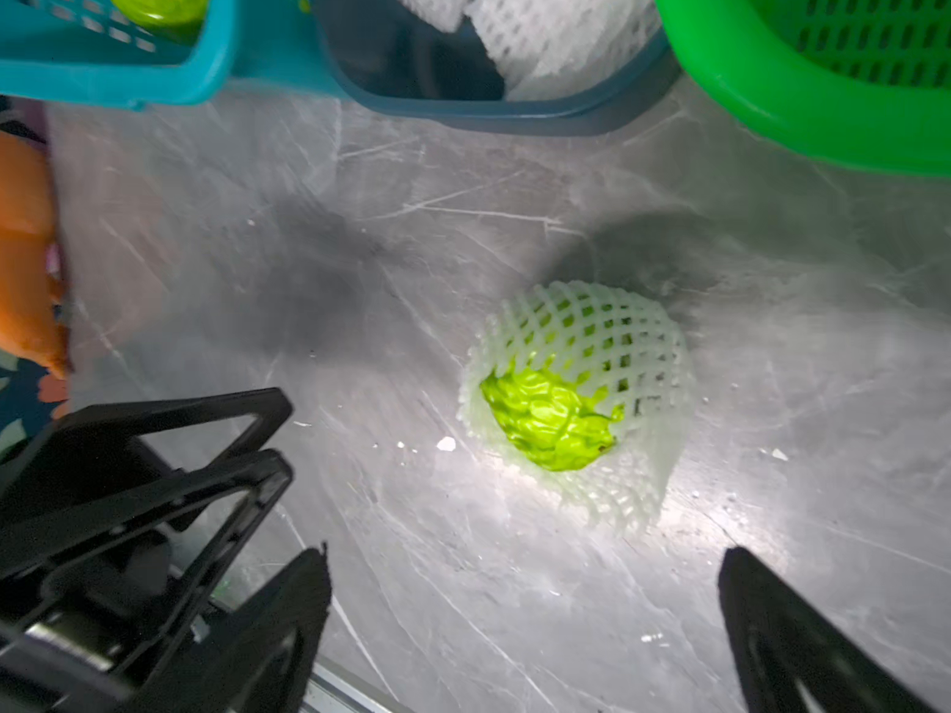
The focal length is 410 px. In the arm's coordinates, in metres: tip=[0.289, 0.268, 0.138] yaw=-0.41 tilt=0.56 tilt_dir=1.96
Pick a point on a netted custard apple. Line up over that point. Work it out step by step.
Netted custard apple: at (548, 425)
Spot straight below the gripper: (587, 467)
Error right in the picture ≈ -0.013 m
Error up in the picture ≈ 0.016 m
Picture right, in the arm's axes = (cos(yaw), sin(yaw)) = (cos(-0.41), sin(-0.41)) = (0.917, -0.399)
Picture up, in the arm's axes = (-sin(yaw), cos(yaw)) = (0.399, 0.917)
Move = error right × picture right + error up × picture up = -0.013 × (0.917, -0.399) + 0.016 × (0.399, 0.917) = (-0.006, 0.020) m
Target = tip + move = (0.289, 0.268) + (-0.006, 0.020) = (0.283, 0.288) m
Length of the move = √((-0.006)² + 0.020²) = 0.021 m
Lined up before the move (within 0.02 m)? 0.021 ≥ 0.02, so no
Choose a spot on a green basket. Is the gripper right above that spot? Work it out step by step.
Green basket: at (859, 126)
Spot straight below the gripper: (587, 467)
Error right in the picture ≈ 0.066 m
Error up in the picture ≈ 0.094 m
Picture right, in the arm's axes = (cos(yaw), sin(yaw)) = (cos(-0.41), sin(-0.41)) = (0.917, -0.399)
Picture up, in the arm's axes = (-sin(yaw), cos(yaw)) = (0.399, 0.917)
Move = error right × picture right + error up × picture up = 0.066 × (0.917, -0.399) + 0.094 × (0.399, 0.917) = (0.098, 0.060) m
Target = tip + move = (0.289, 0.268) + (0.098, 0.060) = (0.387, 0.328) m
Length of the move = √(0.098² + 0.060²) = 0.115 m
Lined up (within 0.02 m)? 0.115 ≥ 0.02, so no
